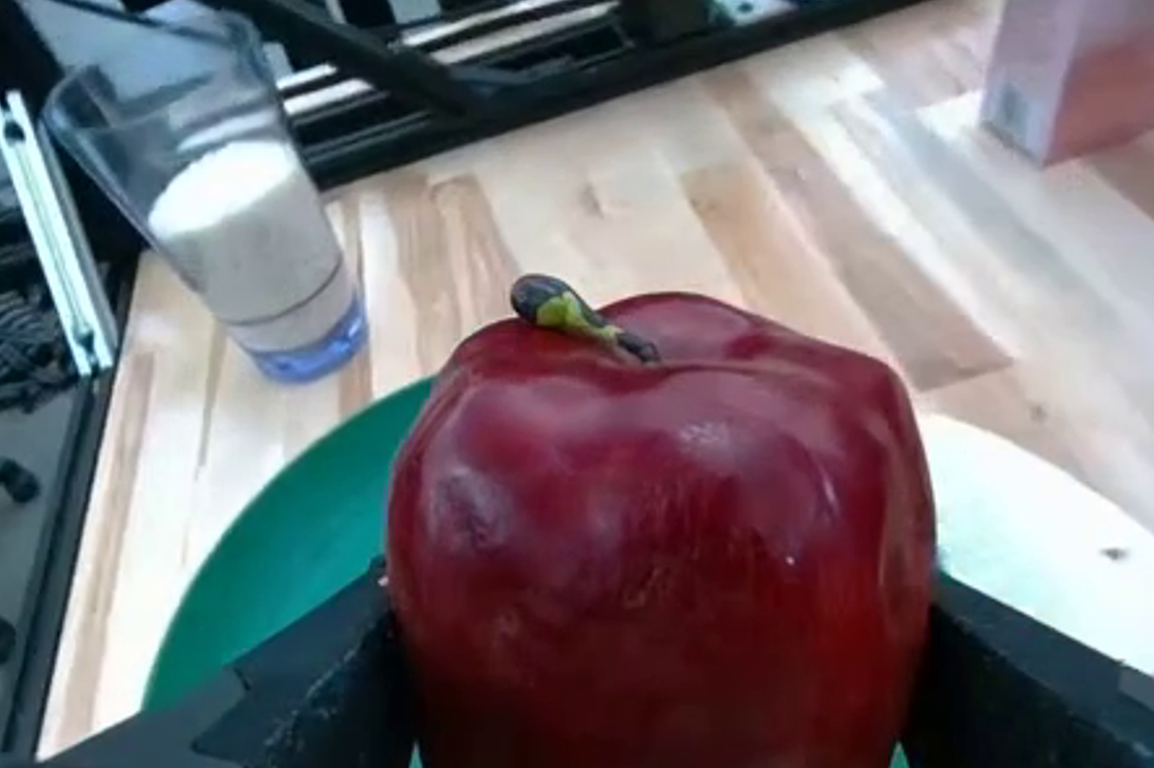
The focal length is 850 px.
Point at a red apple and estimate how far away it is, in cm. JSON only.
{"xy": [662, 542], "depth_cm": 7.3}
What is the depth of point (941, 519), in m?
0.30
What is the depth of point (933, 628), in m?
0.09
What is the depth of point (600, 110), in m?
0.54
